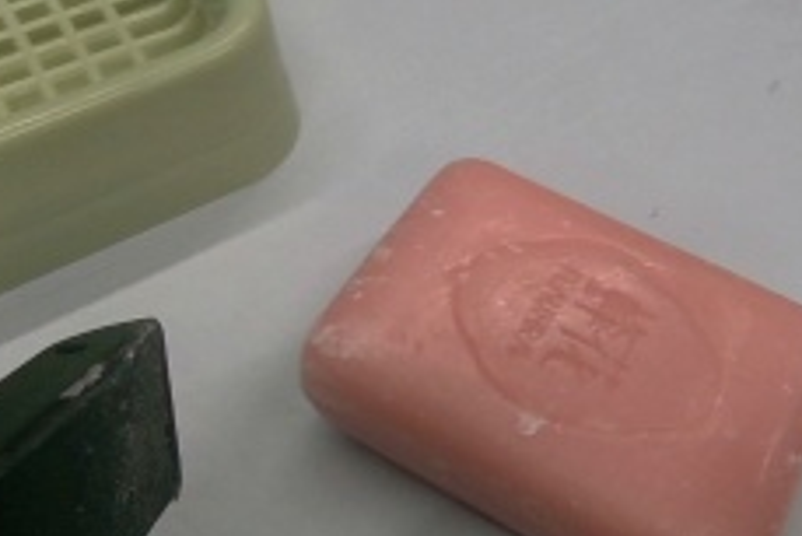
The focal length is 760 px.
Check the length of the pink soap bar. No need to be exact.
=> Probably 7 cm.
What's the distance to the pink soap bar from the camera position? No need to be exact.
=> I'd estimate 11 cm.
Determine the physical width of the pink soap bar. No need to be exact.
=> 5 cm or so.
